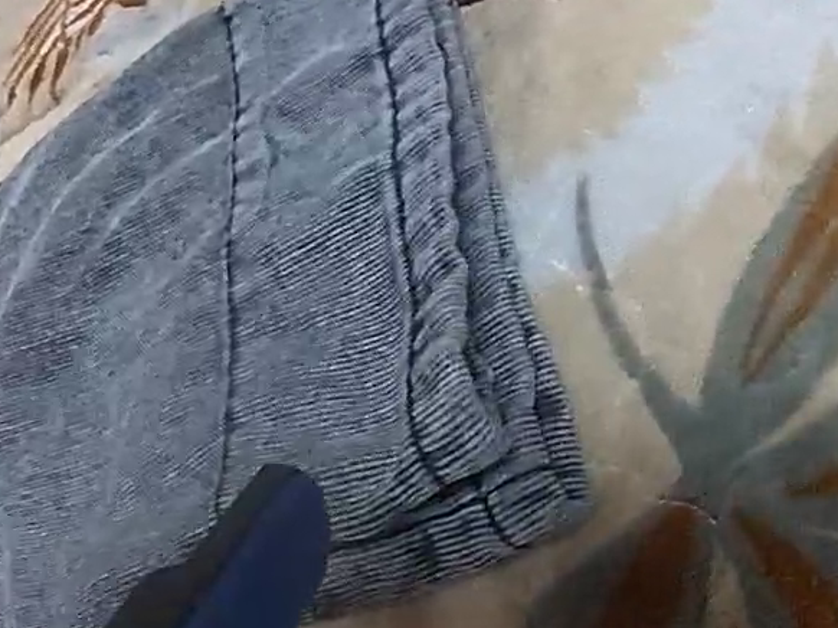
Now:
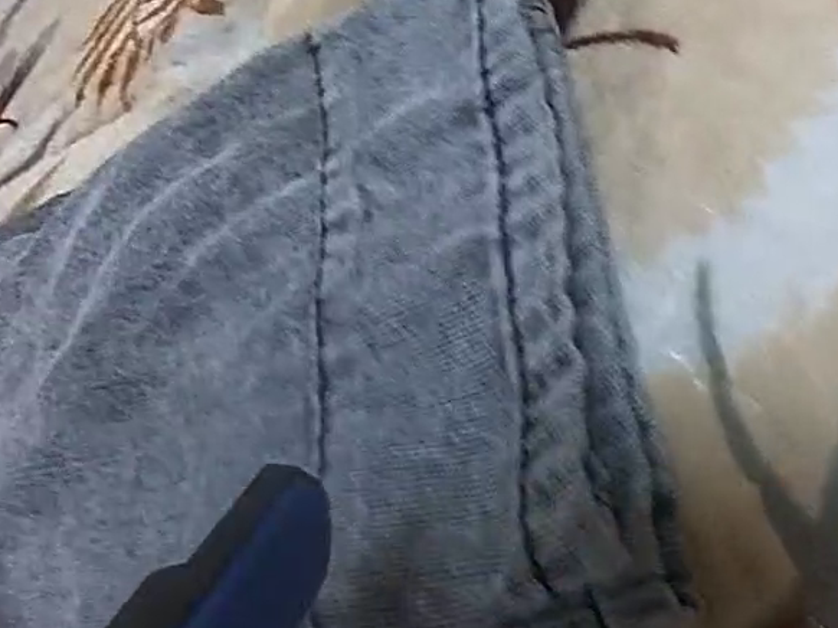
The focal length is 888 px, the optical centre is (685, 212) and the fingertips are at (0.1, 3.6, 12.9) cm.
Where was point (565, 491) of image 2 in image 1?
[447, 379]
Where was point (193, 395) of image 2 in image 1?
[116, 347]
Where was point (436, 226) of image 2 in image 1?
[336, 163]
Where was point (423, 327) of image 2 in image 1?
[323, 253]
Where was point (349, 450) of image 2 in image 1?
[255, 373]
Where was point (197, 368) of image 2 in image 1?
[120, 321]
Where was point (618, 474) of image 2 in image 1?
[502, 372]
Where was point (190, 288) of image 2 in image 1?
[113, 248]
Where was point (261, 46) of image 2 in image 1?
[179, 24]
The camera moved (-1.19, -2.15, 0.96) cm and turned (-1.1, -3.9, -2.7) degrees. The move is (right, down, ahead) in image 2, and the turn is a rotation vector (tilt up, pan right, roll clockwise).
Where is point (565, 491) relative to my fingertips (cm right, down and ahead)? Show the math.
Same point in image 1: (447, 379)
Lens distortion: small
With the camera's turn undone = (447, 379) rotated by (1.1, 3.9, 2.7) degrees = (504, 349)
Parallax in y = 349 - 491 = -142 px
Pixels from centre = 349 - 212 = 137 px
Depth = (focal length * move down - pixels from centre * move ahead) / parallax = (888 * (-2.15) - 137 * 0.96) / (-142) = (-1909.2 - 131.52) / (-142) = -2040.72 / (-142) = 14.4 cm
Right of the camera ~ -2.0 cm
Down from the camera ~ 4.7 cm
From the fingertips = (right, down, depth) - fingertips = (-2.0, 4.7, 14.4) - (0.1, 3.6, 12.9) = (-2.1, 1.1, 1.5) cm
If I closed now, would that point be between the fingertips? maybe
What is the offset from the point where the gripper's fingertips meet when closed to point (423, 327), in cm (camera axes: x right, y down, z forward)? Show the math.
Same point in image 1: (323, 253)
Lens distortion: significant, but it mostly cancels in the depth
With the camera's turn undone = (323, 253) rotated by (1.1, 3.9, 2.7) degrees = (391, 220)
Parallax in y = 220 - 327 = -107 px
Pixels from centre = 220 - 212 = 8 px
Depth = (focal length * move down - pixels from centre * move ahead) / parallax = (888 * (-2.15) - 8 * 0.96) / (-107) = (-1909.2 - 7.68) / (-107) = -1916.88 / (-107) = 17.9 cm
Right of the camera ~ -5.5 cm
Down from the camera ~ 2.4 cm
From the fingertips = (right, down, depth) - fingertips = (-5.5, 2.4, 17.9) - (0.1, 3.6, 12.9) = (-5.6, -1.2, 5.0) cm
If I closed now, would that point be between the fingertips? no
